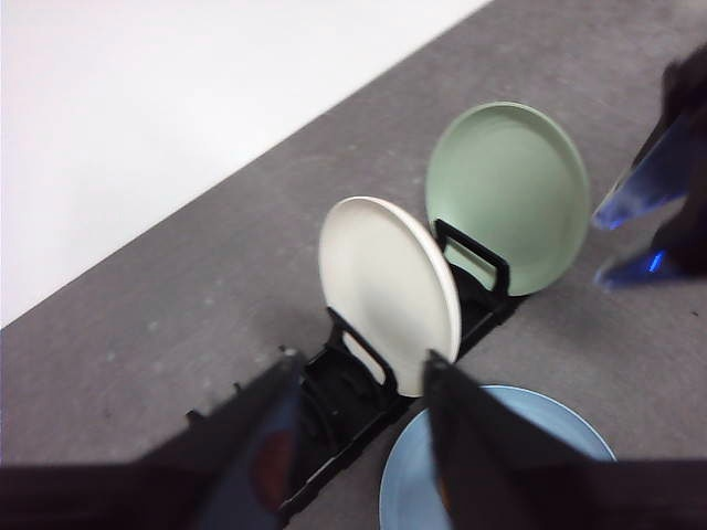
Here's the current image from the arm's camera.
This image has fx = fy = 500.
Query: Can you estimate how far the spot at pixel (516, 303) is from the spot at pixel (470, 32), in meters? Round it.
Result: 0.61 m
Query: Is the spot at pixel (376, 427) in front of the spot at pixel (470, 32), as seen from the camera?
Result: Yes
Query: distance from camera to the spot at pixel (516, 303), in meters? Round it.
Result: 0.54 m
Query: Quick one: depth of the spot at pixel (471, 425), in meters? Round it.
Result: 0.09 m
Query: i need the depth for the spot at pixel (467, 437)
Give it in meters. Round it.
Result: 0.09 m
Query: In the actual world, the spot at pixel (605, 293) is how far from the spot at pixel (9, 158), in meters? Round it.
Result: 0.75 m
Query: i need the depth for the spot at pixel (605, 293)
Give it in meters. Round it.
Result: 0.53 m
